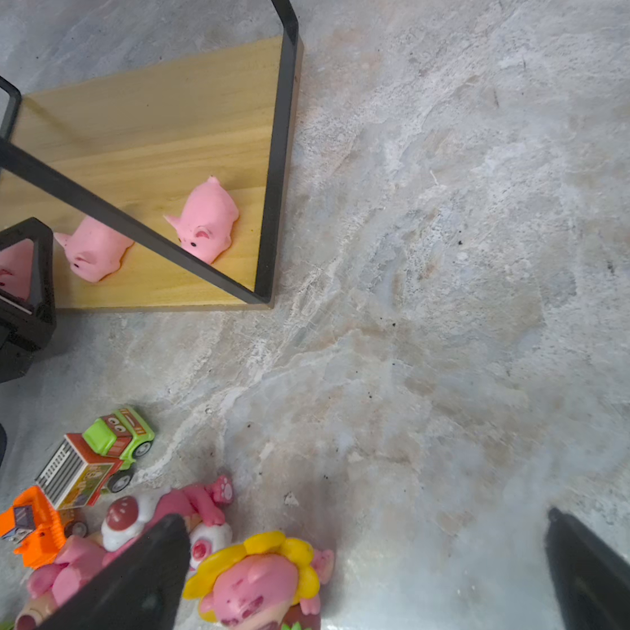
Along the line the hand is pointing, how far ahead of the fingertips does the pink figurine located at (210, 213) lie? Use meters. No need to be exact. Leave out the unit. 0.17
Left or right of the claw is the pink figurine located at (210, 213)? left
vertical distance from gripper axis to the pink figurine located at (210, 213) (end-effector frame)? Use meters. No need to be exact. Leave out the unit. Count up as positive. +0.04
